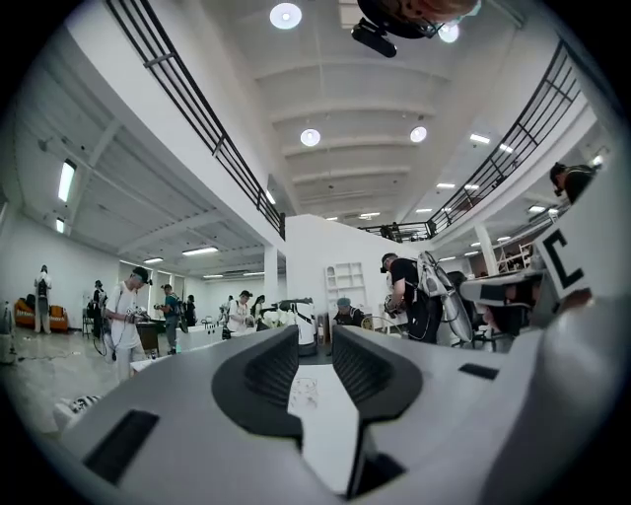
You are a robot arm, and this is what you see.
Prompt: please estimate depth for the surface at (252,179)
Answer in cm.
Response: I'd say 318 cm.

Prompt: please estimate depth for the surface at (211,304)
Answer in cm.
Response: I'd say 623 cm.

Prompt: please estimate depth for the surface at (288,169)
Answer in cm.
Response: I'd say 619 cm.

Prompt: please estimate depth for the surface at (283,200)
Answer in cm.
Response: I'd say 714 cm.

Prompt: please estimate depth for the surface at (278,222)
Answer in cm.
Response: I'd say 499 cm.

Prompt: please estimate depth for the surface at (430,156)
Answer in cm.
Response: I'd say 481 cm.

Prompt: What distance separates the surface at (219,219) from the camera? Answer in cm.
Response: It's about 236 cm away.

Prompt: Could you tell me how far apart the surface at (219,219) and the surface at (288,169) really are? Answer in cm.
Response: Approximately 500 cm.

